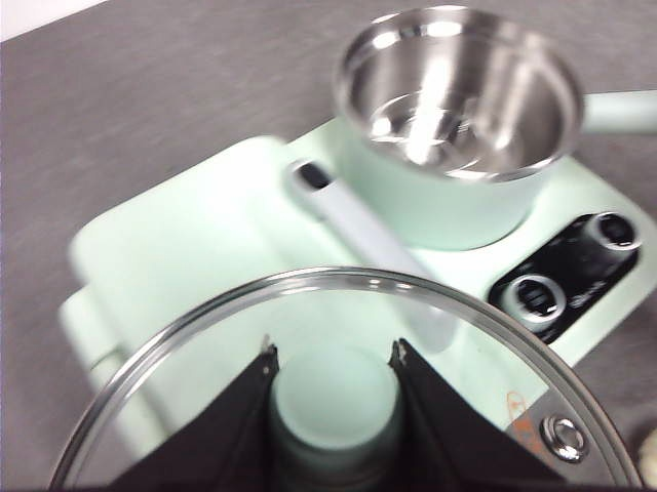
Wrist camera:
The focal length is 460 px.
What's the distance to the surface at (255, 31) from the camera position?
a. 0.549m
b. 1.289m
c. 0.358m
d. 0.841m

a

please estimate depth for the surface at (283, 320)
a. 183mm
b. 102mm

a

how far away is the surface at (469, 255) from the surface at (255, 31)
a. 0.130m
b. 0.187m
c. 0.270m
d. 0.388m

d

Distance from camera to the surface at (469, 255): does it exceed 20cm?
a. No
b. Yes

b

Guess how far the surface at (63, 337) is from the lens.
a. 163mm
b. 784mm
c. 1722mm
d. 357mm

d

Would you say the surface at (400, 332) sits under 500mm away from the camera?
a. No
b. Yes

b

